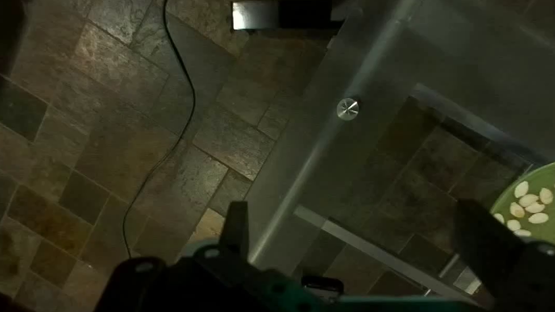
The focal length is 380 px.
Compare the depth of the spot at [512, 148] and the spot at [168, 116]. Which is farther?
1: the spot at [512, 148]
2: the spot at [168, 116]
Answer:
2
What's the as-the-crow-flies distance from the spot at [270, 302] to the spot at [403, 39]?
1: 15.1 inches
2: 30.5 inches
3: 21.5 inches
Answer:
1
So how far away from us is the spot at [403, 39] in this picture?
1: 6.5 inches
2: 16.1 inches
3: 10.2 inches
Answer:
2
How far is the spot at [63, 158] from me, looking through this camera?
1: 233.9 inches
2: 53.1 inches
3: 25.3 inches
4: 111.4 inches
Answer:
2
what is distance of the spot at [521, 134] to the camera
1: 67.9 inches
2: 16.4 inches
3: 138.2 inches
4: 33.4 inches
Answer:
2
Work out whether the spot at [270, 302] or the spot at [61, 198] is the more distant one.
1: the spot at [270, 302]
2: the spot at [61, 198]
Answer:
2
